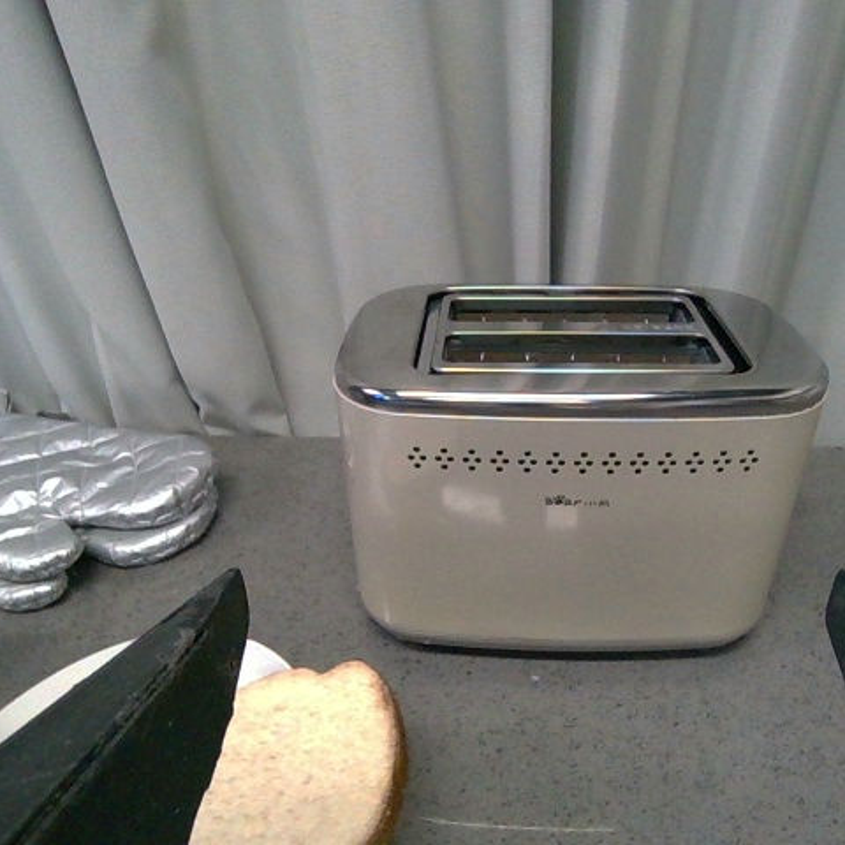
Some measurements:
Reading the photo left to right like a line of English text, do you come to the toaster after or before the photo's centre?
after
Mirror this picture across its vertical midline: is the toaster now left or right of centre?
left
